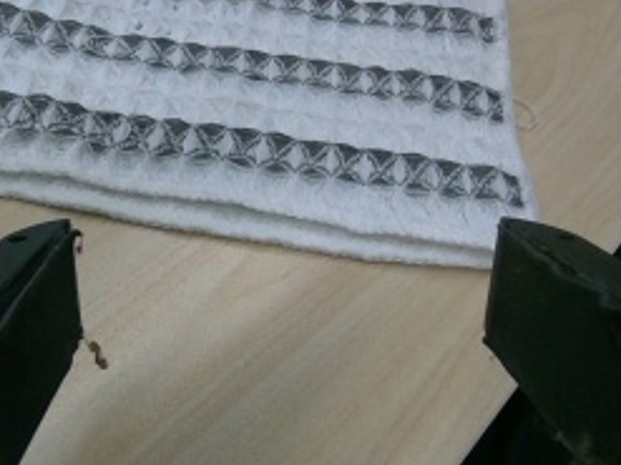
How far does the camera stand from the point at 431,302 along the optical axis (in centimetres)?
15.0

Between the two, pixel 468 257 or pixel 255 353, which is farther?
pixel 468 257

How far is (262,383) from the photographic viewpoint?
12.8 centimetres

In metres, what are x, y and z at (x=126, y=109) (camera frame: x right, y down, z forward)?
(-0.055, -0.037, 0.158)

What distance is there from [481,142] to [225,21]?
0.098 metres

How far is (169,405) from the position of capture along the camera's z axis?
120 mm

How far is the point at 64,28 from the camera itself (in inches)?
6.67

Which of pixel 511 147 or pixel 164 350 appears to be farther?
pixel 511 147

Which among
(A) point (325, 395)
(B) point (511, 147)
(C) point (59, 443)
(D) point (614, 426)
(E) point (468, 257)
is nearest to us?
(D) point (614, 426)

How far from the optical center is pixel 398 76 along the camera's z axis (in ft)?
0.634

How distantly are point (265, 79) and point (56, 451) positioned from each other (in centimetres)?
12.5

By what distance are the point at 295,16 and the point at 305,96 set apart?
0.133 feet

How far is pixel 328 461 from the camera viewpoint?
12.3cm

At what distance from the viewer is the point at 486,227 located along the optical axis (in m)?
0.165

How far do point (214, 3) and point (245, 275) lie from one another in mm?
109

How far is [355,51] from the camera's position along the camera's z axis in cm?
19.8

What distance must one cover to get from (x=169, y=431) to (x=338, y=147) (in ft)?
0.312

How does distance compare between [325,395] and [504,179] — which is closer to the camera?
[325,395]

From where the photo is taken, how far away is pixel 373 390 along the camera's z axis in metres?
0.134

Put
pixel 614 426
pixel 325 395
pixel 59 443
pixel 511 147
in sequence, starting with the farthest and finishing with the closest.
1. pixel 511 147
2. pixel 325 395
3. pixel 59 443
4. pixel 614 426

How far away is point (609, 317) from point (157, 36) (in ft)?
0.522

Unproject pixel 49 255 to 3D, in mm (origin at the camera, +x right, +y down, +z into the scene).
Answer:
(-40, 4, 79)

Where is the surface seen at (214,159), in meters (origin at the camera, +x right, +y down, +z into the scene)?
(-0.028, -0.021, 0.155)
